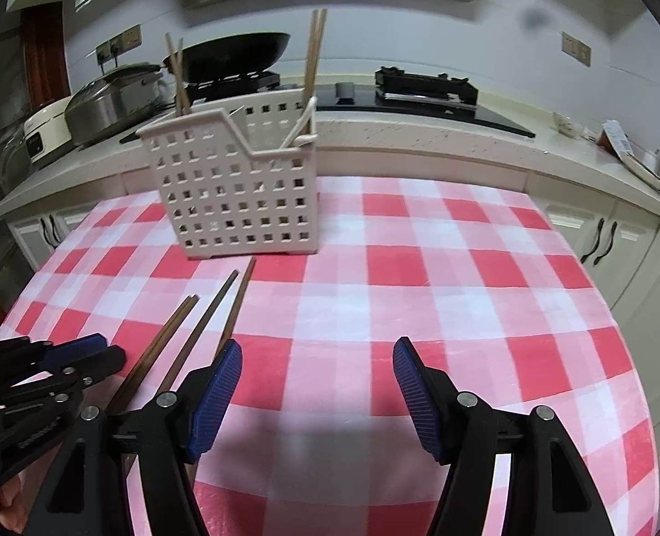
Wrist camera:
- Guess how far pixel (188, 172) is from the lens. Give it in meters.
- Roughly 0.21 m
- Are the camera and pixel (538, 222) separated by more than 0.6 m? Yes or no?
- No
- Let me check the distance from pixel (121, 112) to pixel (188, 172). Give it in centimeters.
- Roughly 69 cm
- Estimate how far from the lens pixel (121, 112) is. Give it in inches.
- Roughly 22 in
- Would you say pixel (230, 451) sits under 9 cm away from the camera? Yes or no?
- No
